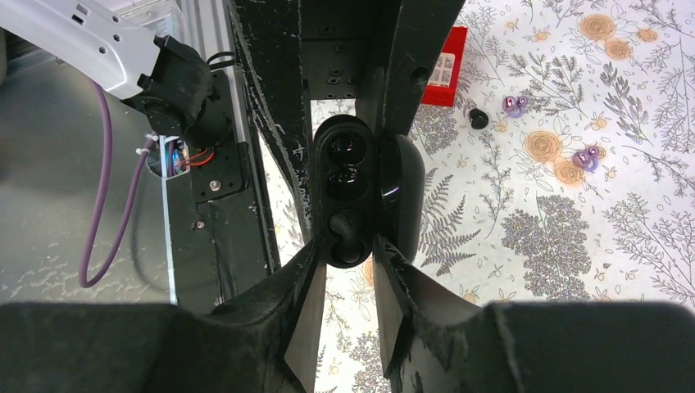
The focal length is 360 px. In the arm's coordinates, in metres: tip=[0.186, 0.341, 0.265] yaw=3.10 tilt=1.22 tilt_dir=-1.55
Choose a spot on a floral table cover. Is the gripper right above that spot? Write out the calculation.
Floral table cover: pixel (546, 231)
Spot straight below the gripper: (392, 293)
Offset right in the image ~ 0.170 m
Offset up in the image ~ 0.062 m
Image right, in the arm's axes = (cos(yaw), sin(yaw)) = (cos(3.10), sin(3.10)) = (-0.999, 0.042)
Image up, in the arm's axes = (-sin(yaw), cos(yaw)) = (-0.042, -0.999)
Move = offset right * image right + offset up * image up = 0.170 * (-0.999, 0.042) + 0.062 * (-0.042, -0.999) = (-0.172, -0.055) m
Target = tip + move = (0.186, 0.341) + (-0.172, -0.055) = (0.014, 0.286) m
Length of the move = sqrt((-0.172)**2 + (-0.055)**2) = 0.181 m
Lined up (within 0.02 m)? 0.181 >= 0.02, so no
